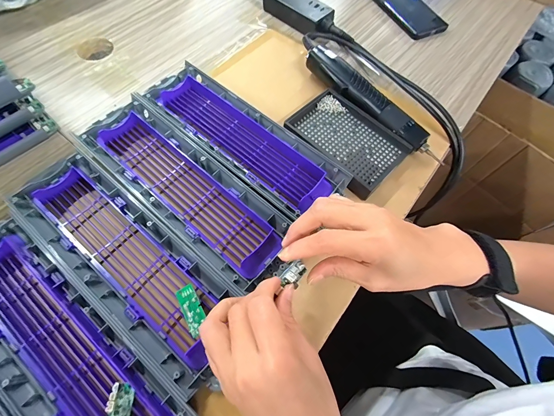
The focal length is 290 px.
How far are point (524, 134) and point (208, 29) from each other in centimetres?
77.4

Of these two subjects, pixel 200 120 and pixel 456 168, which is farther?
pixel 456 168

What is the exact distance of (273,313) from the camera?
0.620ft

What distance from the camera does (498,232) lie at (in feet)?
3.058

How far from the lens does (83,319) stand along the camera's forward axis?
255 mm

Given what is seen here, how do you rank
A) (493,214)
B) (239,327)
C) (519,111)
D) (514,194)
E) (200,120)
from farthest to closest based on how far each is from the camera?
(493,214) → (514,194) → (519,111) → (200,120) → (239,327)

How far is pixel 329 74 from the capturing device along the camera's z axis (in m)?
0.385

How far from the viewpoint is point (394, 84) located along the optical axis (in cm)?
42.9

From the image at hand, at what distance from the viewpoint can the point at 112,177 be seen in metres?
0.299

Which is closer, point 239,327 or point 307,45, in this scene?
point 239,327

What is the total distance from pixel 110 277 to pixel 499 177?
97.1cm

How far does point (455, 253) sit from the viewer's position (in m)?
0.235

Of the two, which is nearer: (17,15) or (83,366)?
(83,366)

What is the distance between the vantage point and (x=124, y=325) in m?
0.244

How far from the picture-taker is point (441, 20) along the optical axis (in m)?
0.506

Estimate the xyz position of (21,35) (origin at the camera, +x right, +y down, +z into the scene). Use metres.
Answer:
(-0.403, -0.272, 0.450)

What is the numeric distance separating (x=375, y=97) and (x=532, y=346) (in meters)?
0.457

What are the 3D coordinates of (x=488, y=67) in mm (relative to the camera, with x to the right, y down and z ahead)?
(360, -238, 485)

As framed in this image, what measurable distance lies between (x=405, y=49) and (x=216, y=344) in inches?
20.92

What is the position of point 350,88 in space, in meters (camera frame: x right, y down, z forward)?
(0.097, -0.158, 0.377)

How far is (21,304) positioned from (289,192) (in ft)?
0.908

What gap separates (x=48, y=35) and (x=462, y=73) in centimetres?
65.8

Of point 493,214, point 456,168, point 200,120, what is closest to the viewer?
point 200,120
